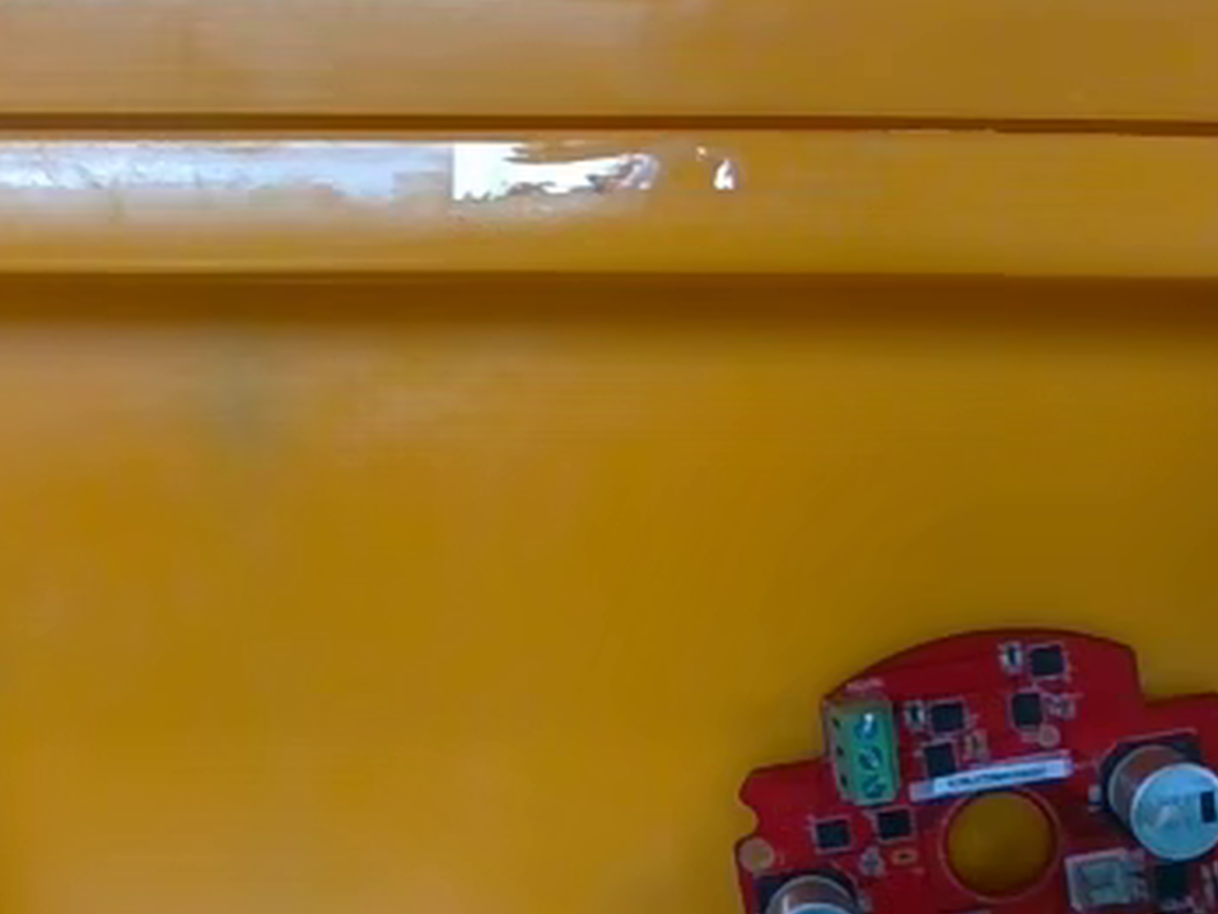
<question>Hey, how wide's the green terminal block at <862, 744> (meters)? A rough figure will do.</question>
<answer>0.01 meters</answer>
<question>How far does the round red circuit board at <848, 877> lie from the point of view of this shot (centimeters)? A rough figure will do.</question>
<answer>24 centimeters</answer>
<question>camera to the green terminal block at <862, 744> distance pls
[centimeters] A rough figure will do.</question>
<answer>23 centimeters</answer>
